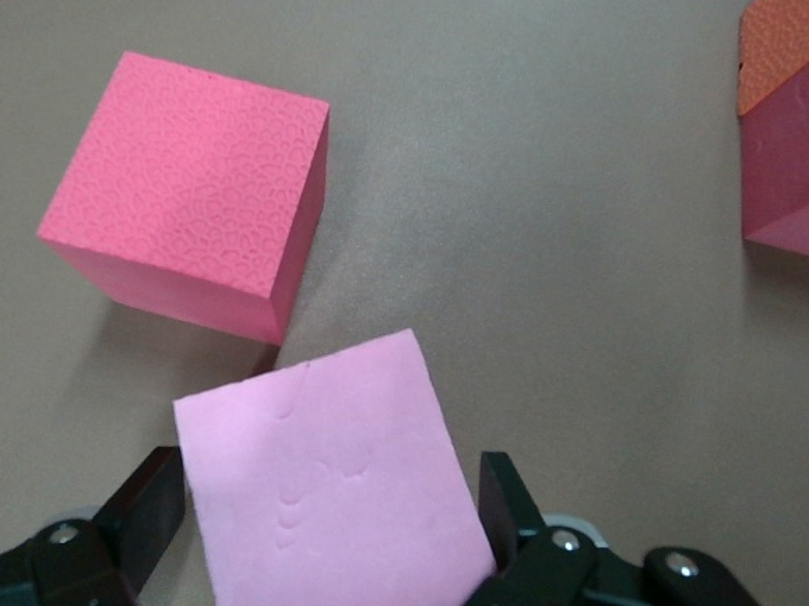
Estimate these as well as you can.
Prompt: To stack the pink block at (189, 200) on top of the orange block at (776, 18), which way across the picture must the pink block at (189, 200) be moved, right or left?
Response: Right

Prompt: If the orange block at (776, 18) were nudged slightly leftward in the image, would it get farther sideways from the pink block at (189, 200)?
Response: No

